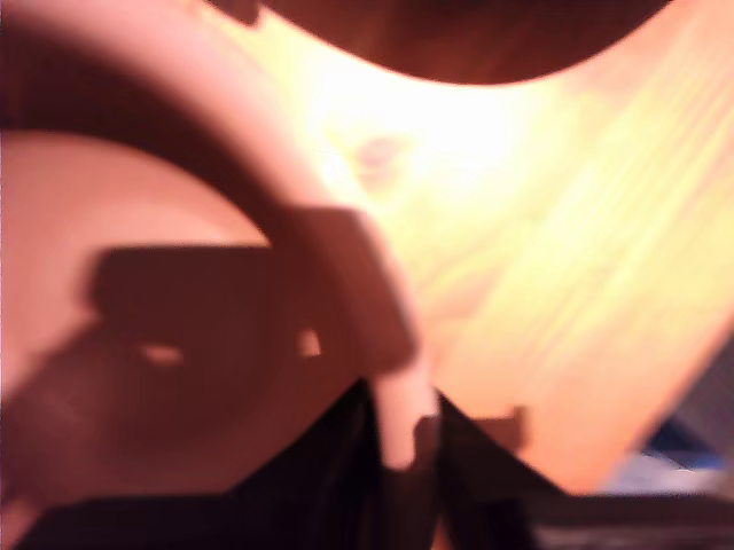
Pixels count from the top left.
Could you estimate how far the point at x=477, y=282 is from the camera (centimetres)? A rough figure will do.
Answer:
21cm.
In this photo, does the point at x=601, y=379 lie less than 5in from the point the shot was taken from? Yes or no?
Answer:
No.
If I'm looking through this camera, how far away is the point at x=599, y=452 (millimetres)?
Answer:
225mm.
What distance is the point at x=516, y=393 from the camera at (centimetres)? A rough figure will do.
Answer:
22cm.
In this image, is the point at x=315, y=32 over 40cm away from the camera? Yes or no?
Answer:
No.
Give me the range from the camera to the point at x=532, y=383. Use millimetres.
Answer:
218mm.
